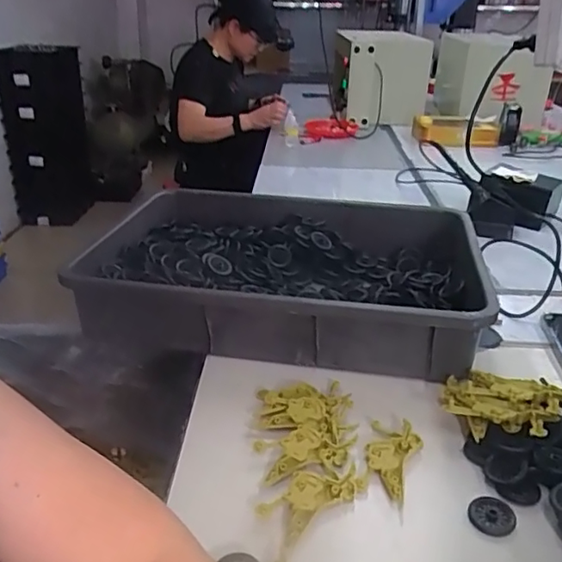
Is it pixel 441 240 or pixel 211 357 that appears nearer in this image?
pixel 211 357

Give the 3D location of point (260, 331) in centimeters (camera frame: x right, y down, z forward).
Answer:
(-2.4, 5.8, 64.0)

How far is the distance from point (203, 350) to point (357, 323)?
189 mm

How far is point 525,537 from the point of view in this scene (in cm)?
46.5

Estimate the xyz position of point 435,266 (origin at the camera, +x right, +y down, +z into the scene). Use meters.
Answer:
(0.235, -0.022, 0.852)

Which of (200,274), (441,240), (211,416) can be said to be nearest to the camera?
(211,416)

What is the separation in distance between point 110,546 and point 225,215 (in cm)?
67.0

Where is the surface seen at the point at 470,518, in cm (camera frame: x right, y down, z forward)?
(16.2, 20.3, 47.9)

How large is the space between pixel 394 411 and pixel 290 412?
11.6cm

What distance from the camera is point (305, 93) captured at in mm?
2516

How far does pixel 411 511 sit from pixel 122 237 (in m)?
0.564

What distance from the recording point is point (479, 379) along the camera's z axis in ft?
1.943

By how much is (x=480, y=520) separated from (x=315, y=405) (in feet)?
0.608

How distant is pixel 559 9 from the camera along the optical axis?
67.6 cm

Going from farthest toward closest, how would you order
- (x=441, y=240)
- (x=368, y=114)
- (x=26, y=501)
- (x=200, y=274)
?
(x=368, y=114), (x=441, y=240), (x=200, y=274), (x=26, y=501)

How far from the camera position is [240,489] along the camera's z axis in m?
0.500

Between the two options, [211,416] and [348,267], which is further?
[348,267]

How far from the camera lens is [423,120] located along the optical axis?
1766mm

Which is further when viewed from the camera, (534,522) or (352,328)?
(352,328)

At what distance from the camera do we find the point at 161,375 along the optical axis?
0.898m

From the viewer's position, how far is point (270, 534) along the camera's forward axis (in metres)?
0.457

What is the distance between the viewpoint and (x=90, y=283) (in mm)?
651

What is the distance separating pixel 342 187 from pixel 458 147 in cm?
37.2
